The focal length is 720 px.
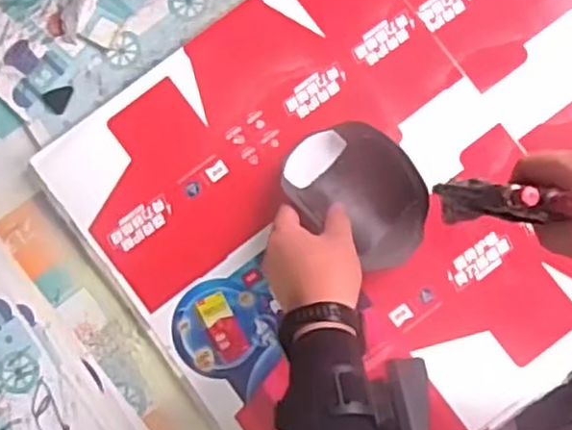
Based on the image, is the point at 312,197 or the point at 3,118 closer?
the point at 312,197

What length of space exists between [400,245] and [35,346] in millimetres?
370

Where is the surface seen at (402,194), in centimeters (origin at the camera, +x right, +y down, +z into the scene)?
(10.7, -2.0, 66.4)

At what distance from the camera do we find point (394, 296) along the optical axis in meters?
0.694

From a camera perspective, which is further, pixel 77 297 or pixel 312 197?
pixel 77 297

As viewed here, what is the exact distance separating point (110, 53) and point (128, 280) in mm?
234

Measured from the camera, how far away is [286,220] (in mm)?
612

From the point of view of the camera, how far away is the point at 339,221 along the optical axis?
625 mm

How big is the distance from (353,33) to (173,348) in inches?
14.05

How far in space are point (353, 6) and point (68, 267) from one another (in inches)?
15.31

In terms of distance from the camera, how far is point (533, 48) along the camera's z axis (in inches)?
27.89

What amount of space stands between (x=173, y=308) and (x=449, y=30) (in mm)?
386

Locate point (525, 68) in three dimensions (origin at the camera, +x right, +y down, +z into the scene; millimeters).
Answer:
(237, -146, 706)

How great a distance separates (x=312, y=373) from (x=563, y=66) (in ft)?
1.345

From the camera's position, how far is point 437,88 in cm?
70.5

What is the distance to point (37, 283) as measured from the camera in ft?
2.390

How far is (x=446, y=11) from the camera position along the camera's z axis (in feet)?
2.324

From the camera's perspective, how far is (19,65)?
2.441 feet

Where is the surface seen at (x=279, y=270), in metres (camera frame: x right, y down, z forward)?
(-0.005, 0.044, 0.588)

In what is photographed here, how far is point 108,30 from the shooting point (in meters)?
0.736
